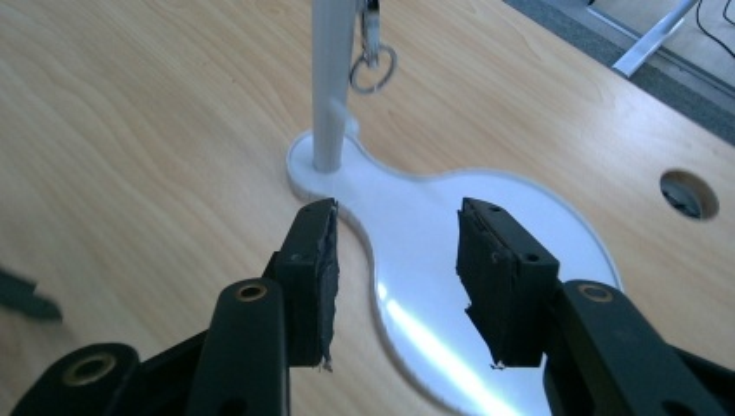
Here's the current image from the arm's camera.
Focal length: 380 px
distance from camera to the spot at (690,143)?
Answer: In this image, the depth of the spot at (690,143) is roughly 344 mm.
distance from camera to the spot at (734,120)?
Answer: In this image, the depth of the spot at (734,120) is roughly 1296 mm.
distance from camera to the spot at (363,377)?
Answer: In this image, the depth of the spot at (363,377) is roughly 224 mm.
